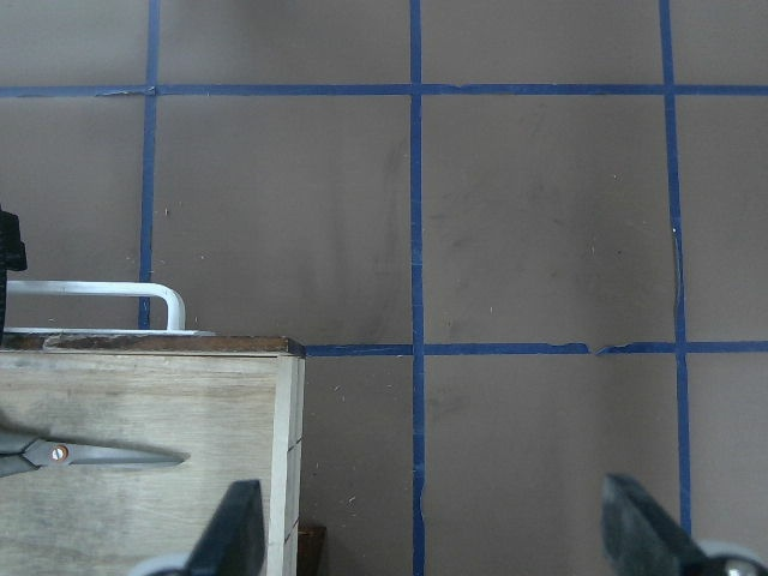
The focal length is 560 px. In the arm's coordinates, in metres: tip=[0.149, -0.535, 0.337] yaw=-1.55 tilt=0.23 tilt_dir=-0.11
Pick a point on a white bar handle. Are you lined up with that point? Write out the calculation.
White bar handle: pixel (57, 287)
Spot straight below the gripper: (393, 402)
Gap right in the picture ≈ -0.214 m
Gap up in the picture ≈ 0.086 m
Picture right, in the arm's axes = (cos(yaw), sin(yaw)) = (cos(-1.55), sin(-1.55)) = (0.021, -1.000)
Picture up, in the arm's axes = (-sin(yaw), cos(yaw)) = (1.000, 0.021)
Move = gap right × picture right + gap up × picture up = -0.214 × (0.021, -1.000) + 0.086 × (1.000, 0.021) = (0.082, 0.216) m
Goal = tip + move = (0.149, -0.535) + (0.082, 0.216) = (0.231, -0.319) m
Distance to move = √(0.082² + 0.216²) = 0.231 m
Lined up (within 0.02 m)? 0.231 ≥ 0.02, so no
